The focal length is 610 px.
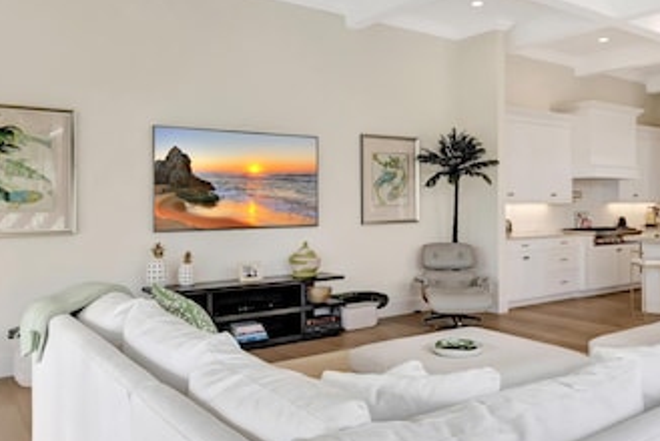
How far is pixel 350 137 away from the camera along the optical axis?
20.1 feet

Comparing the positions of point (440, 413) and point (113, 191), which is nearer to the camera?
point (440, 413)

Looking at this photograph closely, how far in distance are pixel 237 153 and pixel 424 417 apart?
4353mm

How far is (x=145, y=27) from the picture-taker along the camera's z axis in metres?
5.05

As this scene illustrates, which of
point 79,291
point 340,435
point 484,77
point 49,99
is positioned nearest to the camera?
point 340,435

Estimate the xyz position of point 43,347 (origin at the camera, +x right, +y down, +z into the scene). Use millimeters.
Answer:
(-1214, 540, 2831)

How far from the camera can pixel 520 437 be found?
4.11 ft

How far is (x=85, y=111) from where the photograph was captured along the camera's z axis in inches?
192

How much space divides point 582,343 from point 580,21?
3.17m

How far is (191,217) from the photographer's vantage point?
532 centimetres

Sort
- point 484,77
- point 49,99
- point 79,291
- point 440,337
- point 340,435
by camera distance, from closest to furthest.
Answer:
point 340,435
point 79,291
point 440,337
point 49,99
point 484,77

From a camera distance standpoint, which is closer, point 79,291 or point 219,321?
point 79,291

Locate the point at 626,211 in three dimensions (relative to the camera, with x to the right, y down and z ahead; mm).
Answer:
(4543, -138, 8865)

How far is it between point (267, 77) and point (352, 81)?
0.93 m

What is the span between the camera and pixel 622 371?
1.54m

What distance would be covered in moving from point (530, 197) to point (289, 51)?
133 inches

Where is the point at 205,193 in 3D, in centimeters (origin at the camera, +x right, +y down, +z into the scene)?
(-103, -24, 536)

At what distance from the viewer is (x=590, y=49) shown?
7.36 meters

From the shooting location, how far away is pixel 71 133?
4.80m

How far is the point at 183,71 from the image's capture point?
17.2 feet

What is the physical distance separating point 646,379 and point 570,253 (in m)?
6.06

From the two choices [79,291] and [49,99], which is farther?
[49,99]

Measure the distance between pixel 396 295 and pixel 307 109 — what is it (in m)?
2.17
